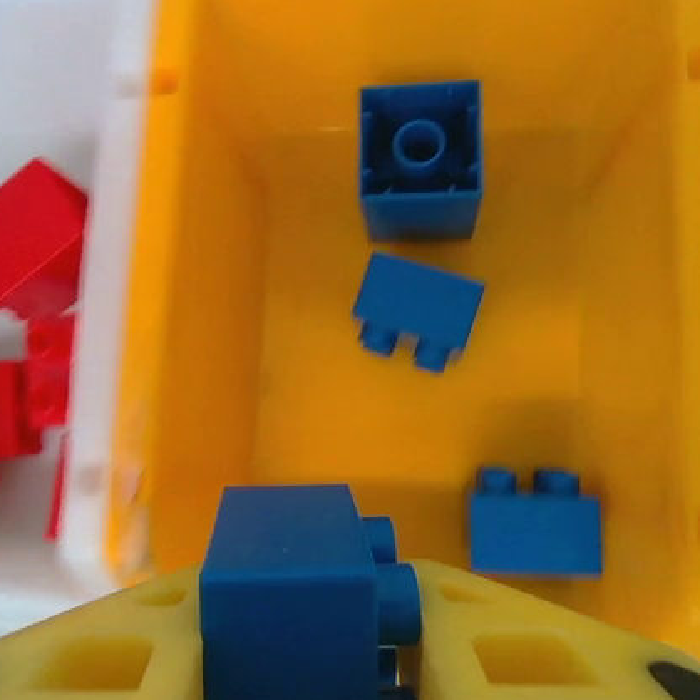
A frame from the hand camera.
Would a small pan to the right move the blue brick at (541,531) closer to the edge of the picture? No.
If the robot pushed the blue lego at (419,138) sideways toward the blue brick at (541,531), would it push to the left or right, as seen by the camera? Right.
